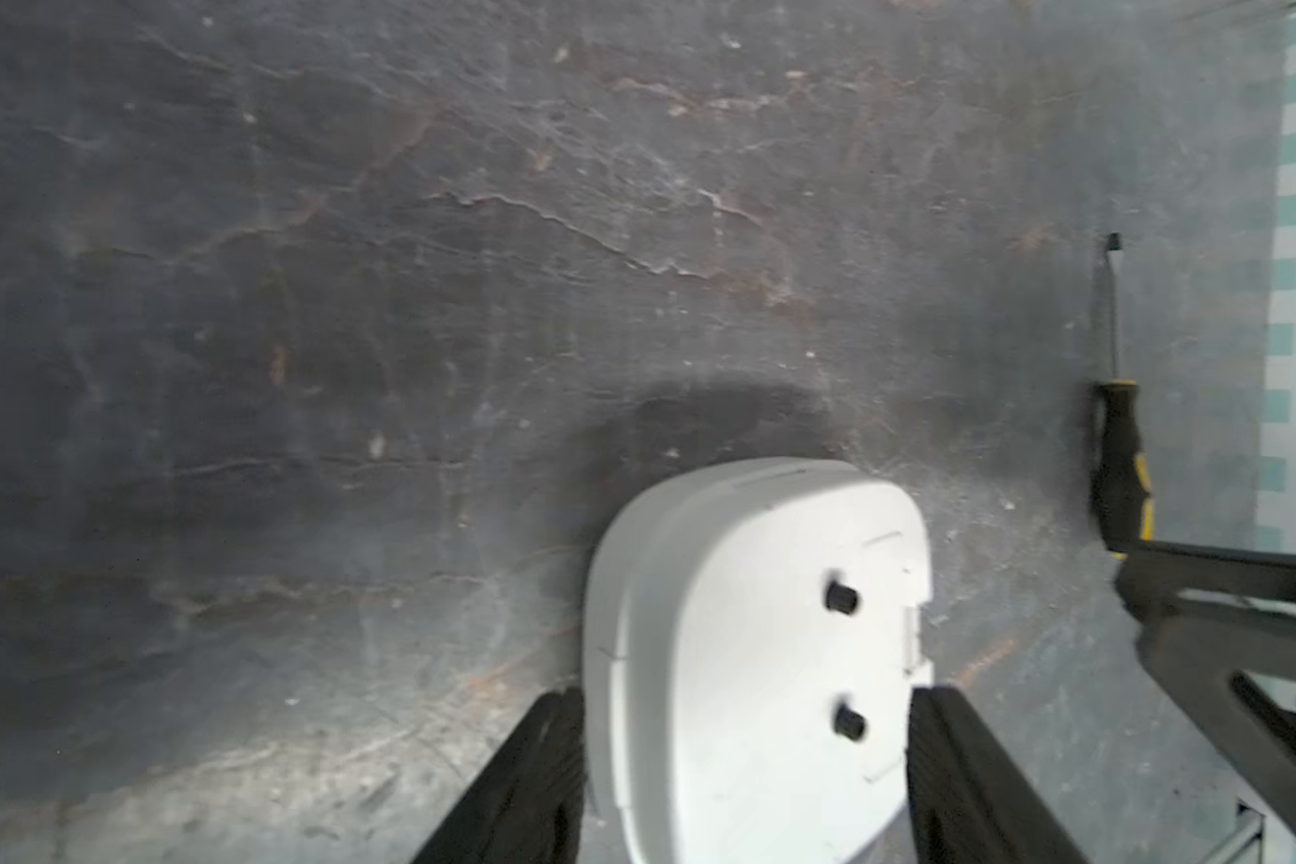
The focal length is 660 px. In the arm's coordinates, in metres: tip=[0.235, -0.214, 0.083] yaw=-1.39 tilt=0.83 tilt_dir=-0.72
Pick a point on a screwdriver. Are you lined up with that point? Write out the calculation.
Screwdriver: pixel (1122, 485)
Where the gripper would land if lowered straight down: (532, 603)
Error right in the picture ~ 0.296 m
Error up in the picture ~ -0.007 m (measured in the arm's xy plane; from this camera angle, the point appears above the landing spot)
Picture right, in the arm's axes = (cos(yaw), sin(yaw)) = (cos(-1.39), sin(-1.39)) = (0.180, -0.984)
Picture up, in the arm's axes = (-sin(yaw), cos(yaw)) = (0.984, 0.180)
Move = error right * picture right + error up * picture up = 0.296 * (0.180, -0.984) + (-0.007) * (0.984, 0.180) = (0.046, -0.293) m
New position = tip + move = (0.235, -0.214) + (0.046, -0.293) = (0.281, -0.507) m
Length of the move = sqrt(0.046**2 + (-0.293)**2) = 0.297 m
Lined up (within 0.02 m)? 0.297 >= 0.02, so no
